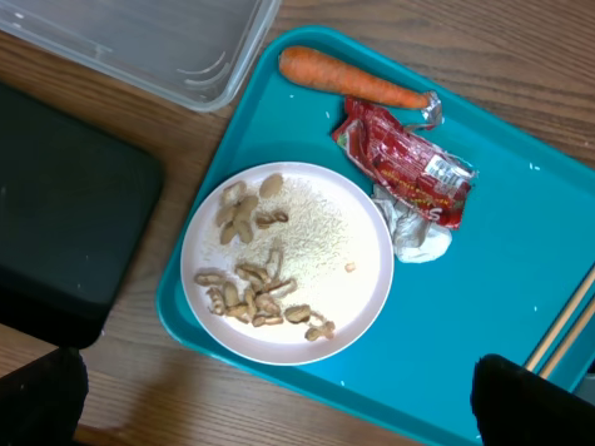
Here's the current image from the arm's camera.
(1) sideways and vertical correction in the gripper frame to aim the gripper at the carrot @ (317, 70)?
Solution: 2.9 cm right, 4.2 cm up
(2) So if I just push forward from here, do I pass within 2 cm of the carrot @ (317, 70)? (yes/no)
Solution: no
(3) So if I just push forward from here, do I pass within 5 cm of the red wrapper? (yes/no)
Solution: no
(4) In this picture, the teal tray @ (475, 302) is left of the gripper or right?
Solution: right
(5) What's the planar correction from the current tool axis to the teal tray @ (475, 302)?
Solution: 19.0 cm right, 16.7 cm down
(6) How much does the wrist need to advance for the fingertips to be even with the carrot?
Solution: around 26.9 cm
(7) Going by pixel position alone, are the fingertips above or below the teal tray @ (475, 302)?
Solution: below
